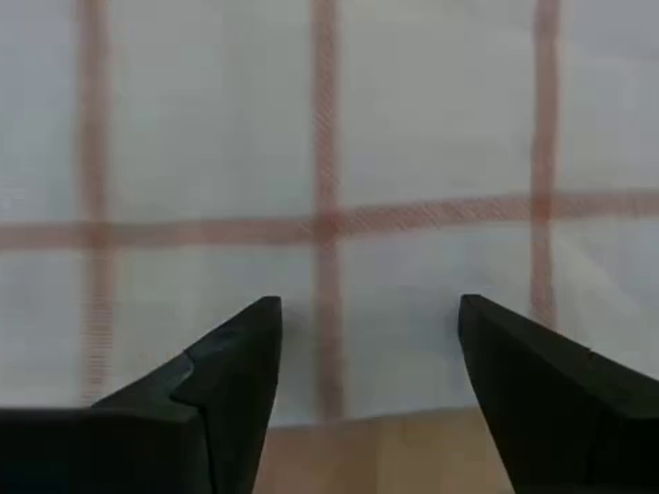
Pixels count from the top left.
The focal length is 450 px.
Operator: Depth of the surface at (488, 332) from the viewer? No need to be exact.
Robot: roughly 9 centimeters
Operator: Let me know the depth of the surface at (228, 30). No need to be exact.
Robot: roughly 11 centimeters
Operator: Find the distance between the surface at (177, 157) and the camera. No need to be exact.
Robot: roughly 11 centimeters
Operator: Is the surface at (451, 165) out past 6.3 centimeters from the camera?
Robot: yep
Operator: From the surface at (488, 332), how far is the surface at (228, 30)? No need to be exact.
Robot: roughly 9 centimeters
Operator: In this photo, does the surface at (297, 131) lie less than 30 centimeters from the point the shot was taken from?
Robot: yep
